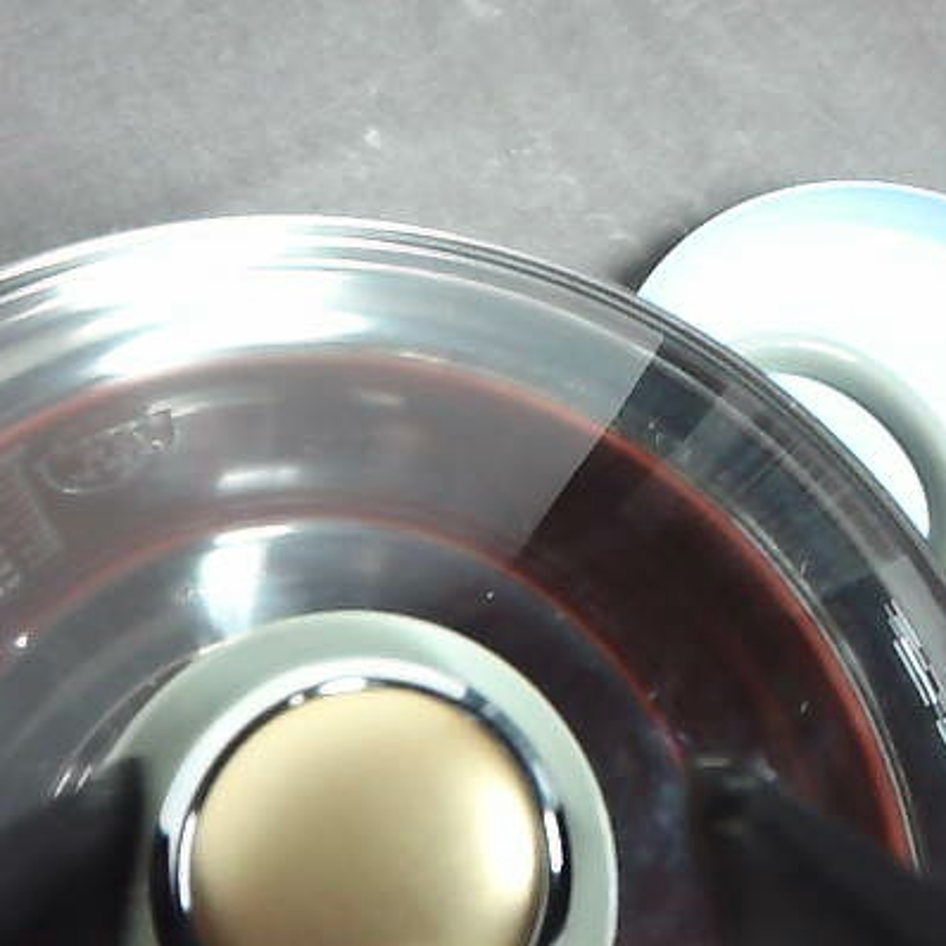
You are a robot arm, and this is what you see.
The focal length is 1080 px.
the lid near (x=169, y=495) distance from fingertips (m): 0.099
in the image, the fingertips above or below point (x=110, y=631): below
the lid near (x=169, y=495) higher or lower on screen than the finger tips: higher
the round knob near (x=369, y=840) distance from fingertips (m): 0.017
